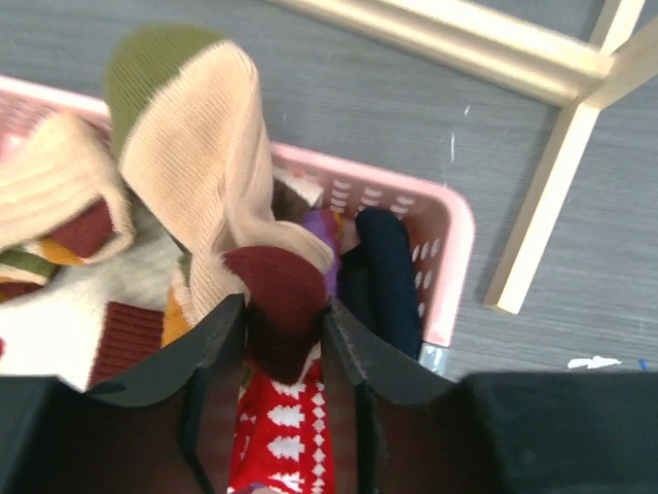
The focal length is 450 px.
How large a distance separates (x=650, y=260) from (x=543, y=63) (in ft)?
0.433

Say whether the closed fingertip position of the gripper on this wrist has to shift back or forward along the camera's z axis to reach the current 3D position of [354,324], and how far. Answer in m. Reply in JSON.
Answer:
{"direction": "back", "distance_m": 0.034}

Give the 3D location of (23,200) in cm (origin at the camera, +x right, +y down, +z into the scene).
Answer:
(-13.7, -2.1, 18.7)

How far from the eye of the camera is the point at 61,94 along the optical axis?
0.194 meters

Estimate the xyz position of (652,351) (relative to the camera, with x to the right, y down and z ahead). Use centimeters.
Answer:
(18.5, 6.0, 27.0)

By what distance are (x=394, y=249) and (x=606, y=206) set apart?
0.158 metres

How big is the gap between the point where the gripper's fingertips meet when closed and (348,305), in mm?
56

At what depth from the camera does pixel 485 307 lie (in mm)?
271

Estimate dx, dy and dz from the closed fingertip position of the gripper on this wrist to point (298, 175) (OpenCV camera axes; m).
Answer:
(0.003, -0.052, 0.053)

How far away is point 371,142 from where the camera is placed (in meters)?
0.281

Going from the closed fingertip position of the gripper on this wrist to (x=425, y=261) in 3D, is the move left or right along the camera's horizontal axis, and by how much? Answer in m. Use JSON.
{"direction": "right", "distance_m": 0.060}

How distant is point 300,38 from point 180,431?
0.277 metres

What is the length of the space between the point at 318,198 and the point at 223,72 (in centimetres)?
7.3

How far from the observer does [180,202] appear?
0.498 feet

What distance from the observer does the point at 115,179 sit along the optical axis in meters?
0.189

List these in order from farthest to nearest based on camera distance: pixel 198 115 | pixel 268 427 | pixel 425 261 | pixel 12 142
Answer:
pixel 12 142
pixel 425 261
pixel 268 427
pixel 198 115

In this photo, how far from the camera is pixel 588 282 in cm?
27.4

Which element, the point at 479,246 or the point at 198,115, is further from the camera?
the point at 479,246

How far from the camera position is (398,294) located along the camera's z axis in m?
0.190

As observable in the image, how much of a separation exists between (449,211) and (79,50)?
0.264 meters

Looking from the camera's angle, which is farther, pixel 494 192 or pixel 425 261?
pixel 494 192

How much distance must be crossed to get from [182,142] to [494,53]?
0.192m

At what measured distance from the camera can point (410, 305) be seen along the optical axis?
0.617ft

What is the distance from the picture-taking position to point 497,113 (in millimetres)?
285

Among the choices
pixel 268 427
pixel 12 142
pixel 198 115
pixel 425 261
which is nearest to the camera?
pixel 198 115

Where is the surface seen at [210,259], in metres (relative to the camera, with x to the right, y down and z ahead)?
(-0.037, 0.004, 0.137)

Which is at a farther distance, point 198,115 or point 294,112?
point 294,112
